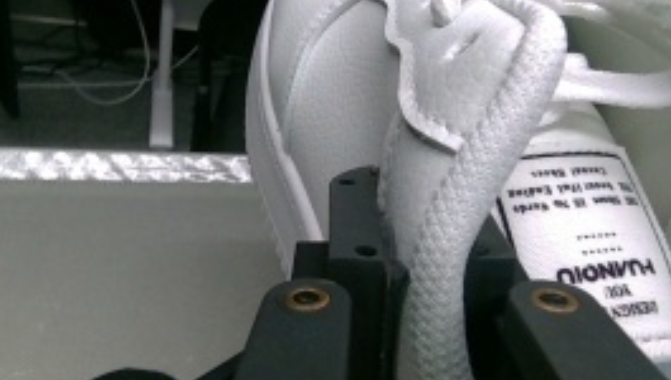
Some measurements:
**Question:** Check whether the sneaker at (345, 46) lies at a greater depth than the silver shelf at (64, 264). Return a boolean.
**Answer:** False

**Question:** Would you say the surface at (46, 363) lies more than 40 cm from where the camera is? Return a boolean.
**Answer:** False

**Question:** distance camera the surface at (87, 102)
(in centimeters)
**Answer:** 174.3 cm.

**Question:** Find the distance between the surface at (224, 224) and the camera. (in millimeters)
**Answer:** 264 mm.

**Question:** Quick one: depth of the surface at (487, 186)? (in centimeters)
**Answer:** 8.1 cm.

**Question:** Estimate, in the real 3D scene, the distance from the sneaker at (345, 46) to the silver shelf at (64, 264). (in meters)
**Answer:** 0.157 m.

